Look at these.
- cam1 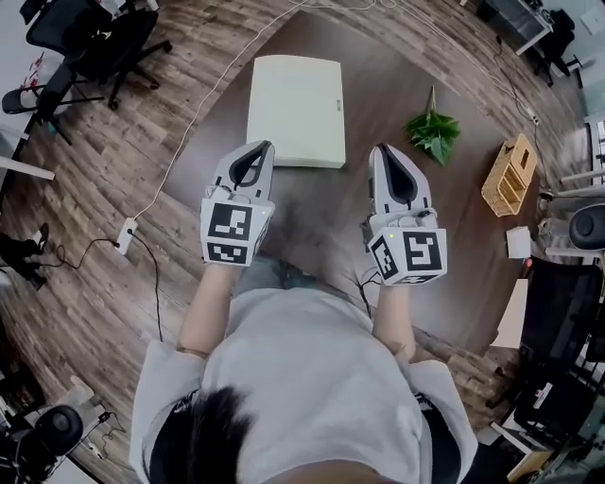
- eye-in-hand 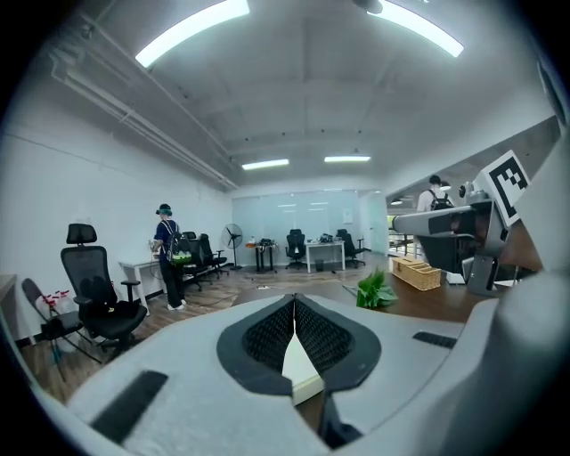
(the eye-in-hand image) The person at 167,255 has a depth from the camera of 4.8 feet.
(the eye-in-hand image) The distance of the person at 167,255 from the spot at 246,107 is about 10.5 feet.
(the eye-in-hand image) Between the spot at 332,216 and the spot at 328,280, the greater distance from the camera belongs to the spot at 332,216.
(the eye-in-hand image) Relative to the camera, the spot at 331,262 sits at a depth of 13.5 feet.
